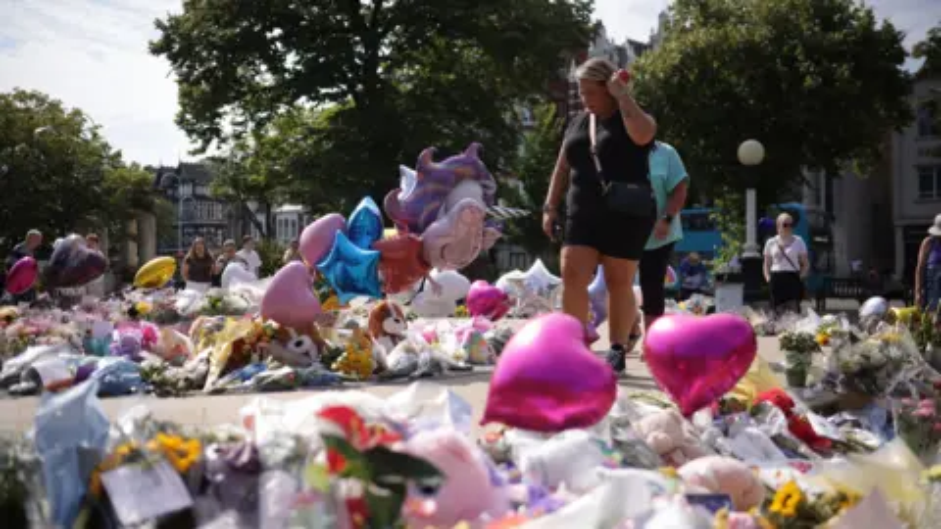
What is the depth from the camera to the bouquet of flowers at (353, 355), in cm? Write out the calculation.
Edge pixels: (366, 331), (341, 374)
Real span parallel to the image plane ≈ 32.4 cm
Span in the image = sqrt((366 - 341)^2 + (374 - 331)^2) = 50 px
Focal length ≈ 1020 px
Distance from the camera = focal length * real span / span in the image = 1020 * 32.4 / 50 = 661.0 cm
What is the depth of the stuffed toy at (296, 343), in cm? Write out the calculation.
Edge pixels: (262, 348), (325, 347)
Real span parallel to the image plane ≈ 41.1 cm
Span in the image = sqrt((325 - 262)^2 + (348 - 347)^2) = 63 px
Distance from the camera = focal length * real span / span in the image = 1020 * 41.1 / 63 = 665.4 cm
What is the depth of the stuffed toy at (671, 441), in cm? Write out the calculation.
Edge pixels: (650, 413), (687, 461)
Real span parallel to the image plane ≈ 22.6 cm
Span in the image = sqrt((687 - 650)^2 + (461 - 413)^2) = 61 px
Distance from the camera = focal length * real span / span in the image = 1020 * 22.6 / 61 = 377.9 cm
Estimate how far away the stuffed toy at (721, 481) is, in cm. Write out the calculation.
Edge pixels: (680, 466), (763, 500)
Real span parallel to the image plane ≈ 27.5 cm
Span in the image = sqrt((763 - 680)^2 + (500 - 466)^2) = 90 px
Distance from the camera = focal length * real span / span in the image = 1020 * 27.5 / 90 = 311.7 cm
